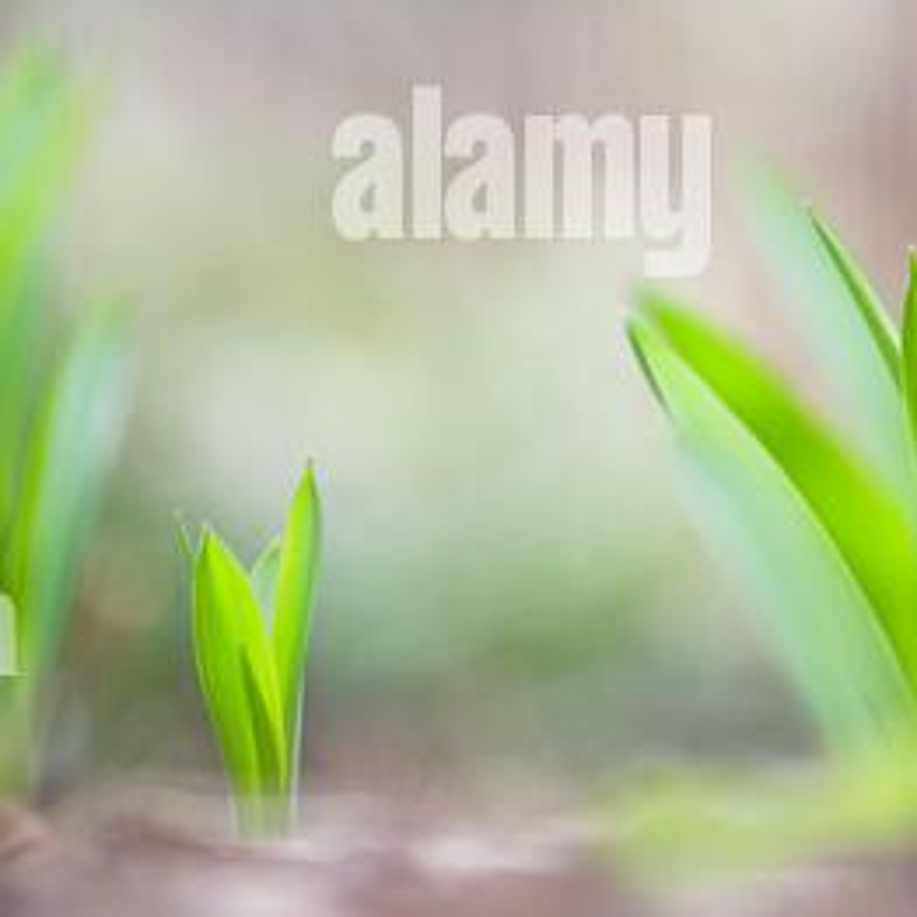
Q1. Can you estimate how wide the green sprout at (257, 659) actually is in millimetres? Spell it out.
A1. twenty-one millimetres

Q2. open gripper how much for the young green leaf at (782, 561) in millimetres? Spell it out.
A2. nineteen millimetres

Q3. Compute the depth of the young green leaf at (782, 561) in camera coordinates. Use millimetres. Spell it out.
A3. six hundred four millimetres

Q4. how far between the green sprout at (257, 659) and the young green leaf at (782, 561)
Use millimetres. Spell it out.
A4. one hundred one millimetres

